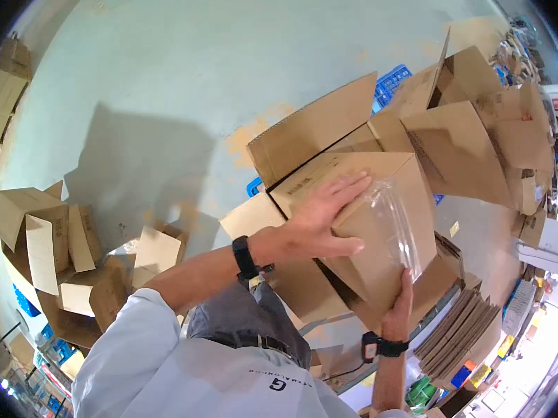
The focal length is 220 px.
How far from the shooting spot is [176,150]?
1068 mm

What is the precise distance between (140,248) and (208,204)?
499mm

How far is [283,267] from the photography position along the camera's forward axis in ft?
2.155

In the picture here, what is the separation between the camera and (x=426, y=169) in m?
0.791

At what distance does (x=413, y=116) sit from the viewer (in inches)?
25.42

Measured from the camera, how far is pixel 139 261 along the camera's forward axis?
39.72 inches

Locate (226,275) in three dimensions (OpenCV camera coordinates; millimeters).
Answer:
(-71, 90, 276)

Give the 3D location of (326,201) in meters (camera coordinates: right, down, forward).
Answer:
(0.065, -0.011, 0.291)

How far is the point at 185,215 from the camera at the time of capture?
1.255 metres

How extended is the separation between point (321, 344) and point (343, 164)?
1720mm

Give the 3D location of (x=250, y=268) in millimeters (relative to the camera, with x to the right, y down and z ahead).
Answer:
(-42, 86, 300)

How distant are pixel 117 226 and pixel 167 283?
1220 mm

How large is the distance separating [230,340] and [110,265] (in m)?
1.270

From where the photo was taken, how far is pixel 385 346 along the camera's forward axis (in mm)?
330

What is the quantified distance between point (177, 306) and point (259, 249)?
14.7 cm

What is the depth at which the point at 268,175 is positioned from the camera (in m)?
0.519

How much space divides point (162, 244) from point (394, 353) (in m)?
1.110

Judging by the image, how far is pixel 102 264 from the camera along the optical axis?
1.046 meters
